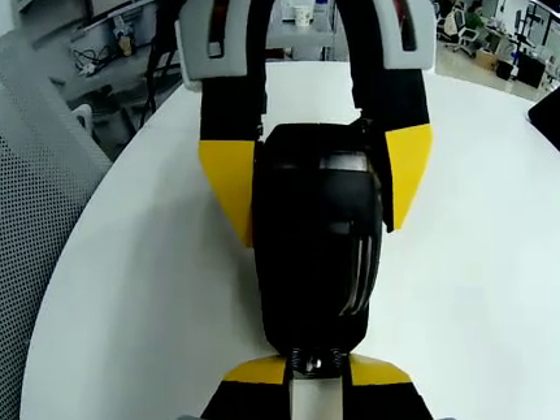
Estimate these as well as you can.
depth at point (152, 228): 0.187 metres
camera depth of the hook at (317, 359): 0.106 metres
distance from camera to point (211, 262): 0.164 metres
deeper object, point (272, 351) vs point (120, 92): point (120, 92)
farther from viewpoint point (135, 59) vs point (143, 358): point (135, 59)
